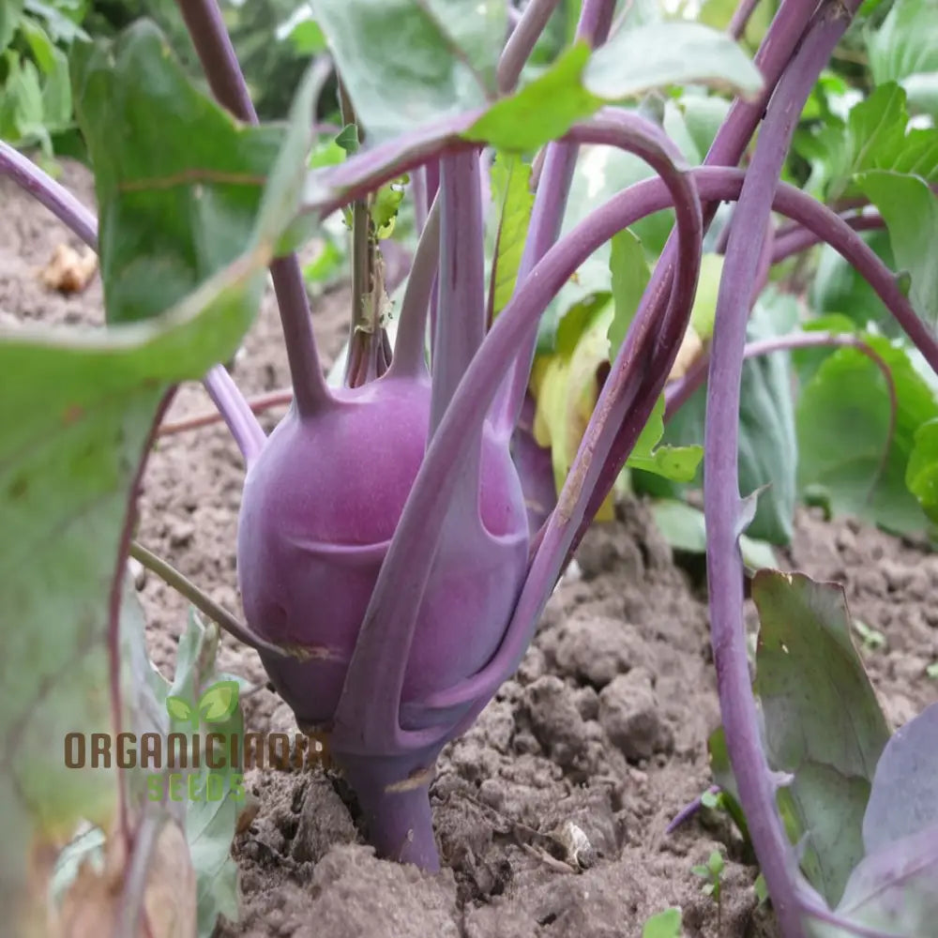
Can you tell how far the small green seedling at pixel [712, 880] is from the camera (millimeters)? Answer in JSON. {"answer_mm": 405}
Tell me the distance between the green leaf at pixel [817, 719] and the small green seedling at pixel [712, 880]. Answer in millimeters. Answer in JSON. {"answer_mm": 65}
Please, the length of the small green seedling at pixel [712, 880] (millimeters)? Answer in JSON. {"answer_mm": 21}
